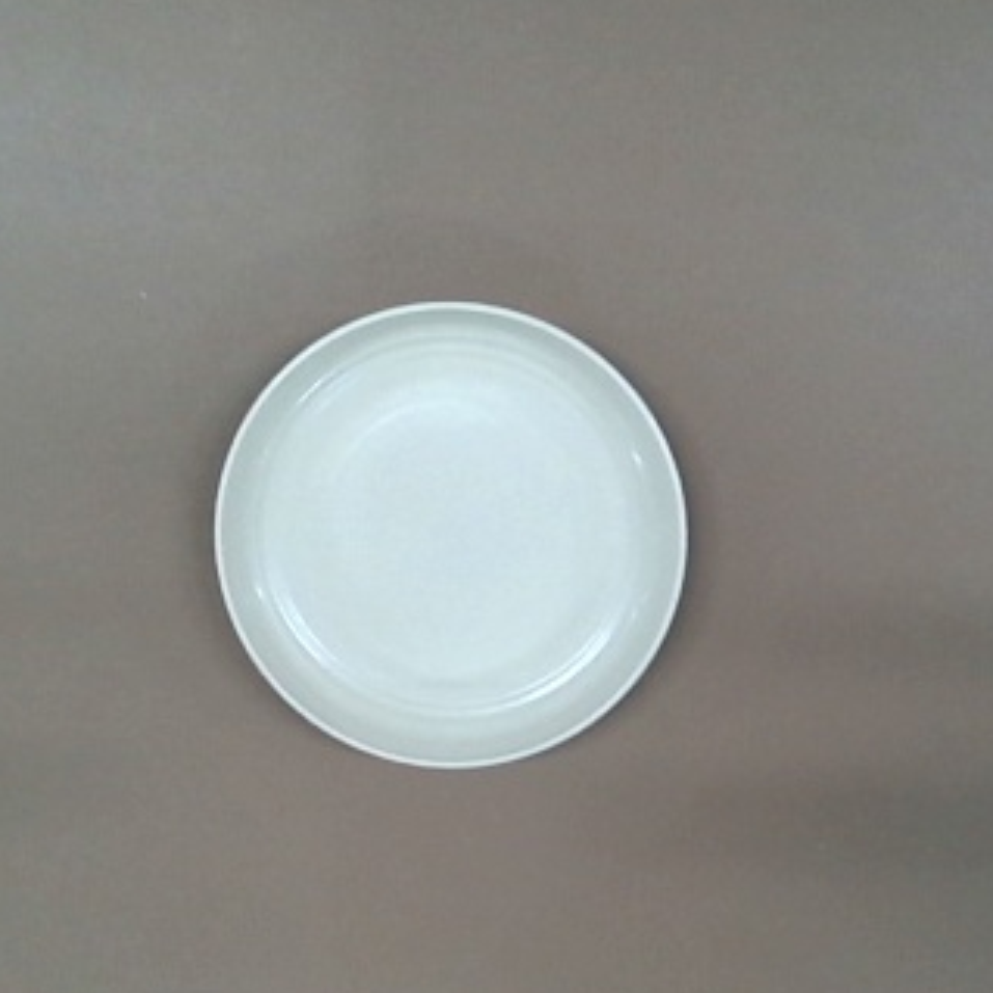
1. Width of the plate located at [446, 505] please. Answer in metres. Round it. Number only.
0.20
